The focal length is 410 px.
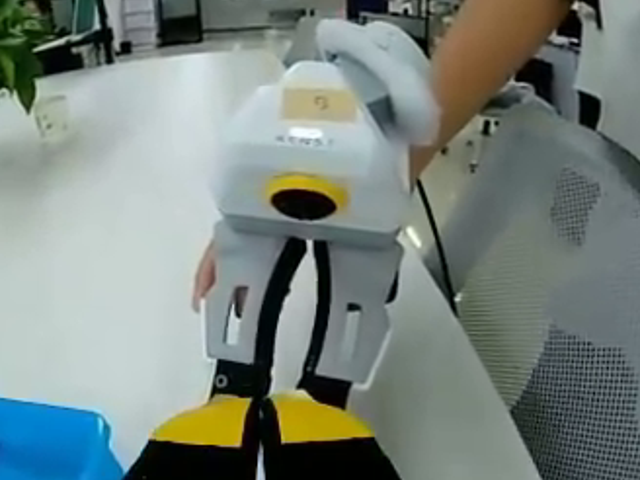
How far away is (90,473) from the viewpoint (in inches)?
5.61

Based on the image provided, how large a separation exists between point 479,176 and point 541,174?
0.061 m

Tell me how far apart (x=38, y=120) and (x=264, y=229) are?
65.8cm

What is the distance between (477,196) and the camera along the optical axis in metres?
0.336

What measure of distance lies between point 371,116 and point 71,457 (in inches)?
9.21

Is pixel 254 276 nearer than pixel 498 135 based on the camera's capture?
Yes

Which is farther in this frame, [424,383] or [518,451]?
[424,383]

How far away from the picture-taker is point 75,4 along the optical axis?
1.260 metres

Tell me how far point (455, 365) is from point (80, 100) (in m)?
1.076

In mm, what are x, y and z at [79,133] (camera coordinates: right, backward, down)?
(-456, -667, -202)

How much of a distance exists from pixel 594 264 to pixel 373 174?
223 mm

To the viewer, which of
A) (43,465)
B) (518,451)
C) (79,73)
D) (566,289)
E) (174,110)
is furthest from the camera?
(79,73)

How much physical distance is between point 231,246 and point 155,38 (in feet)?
18.166

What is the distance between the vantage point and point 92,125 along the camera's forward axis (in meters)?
0.711

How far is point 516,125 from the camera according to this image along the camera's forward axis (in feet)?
0.993

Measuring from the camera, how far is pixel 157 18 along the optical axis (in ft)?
14.664

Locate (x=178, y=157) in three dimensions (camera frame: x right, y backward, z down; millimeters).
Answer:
(-206, -568, -122)

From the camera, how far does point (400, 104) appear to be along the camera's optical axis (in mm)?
142

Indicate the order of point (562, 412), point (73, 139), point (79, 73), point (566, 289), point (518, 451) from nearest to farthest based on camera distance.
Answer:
point (518, 451) < point (562, 412) < point (566, 289) < point (73, 139) < point (79, 73)

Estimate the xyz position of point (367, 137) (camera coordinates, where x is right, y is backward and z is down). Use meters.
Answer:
(0.016, -0.130, -0.033)

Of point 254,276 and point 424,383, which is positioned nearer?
point 254,276

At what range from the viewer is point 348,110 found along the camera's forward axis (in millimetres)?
132

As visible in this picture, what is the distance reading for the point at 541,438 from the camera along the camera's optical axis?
249 mm
